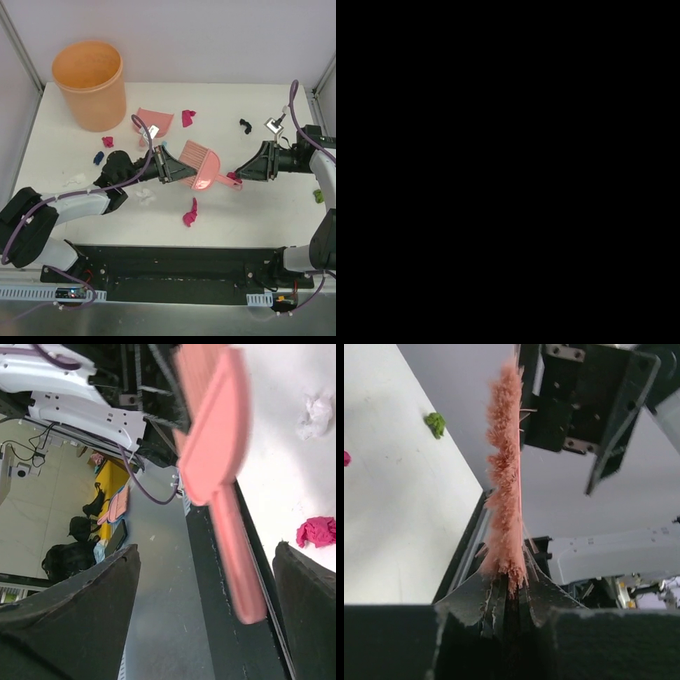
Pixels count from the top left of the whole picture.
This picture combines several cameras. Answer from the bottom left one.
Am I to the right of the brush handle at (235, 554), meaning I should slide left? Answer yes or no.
No
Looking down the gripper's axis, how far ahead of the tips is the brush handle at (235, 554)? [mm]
Approximately 9 mm
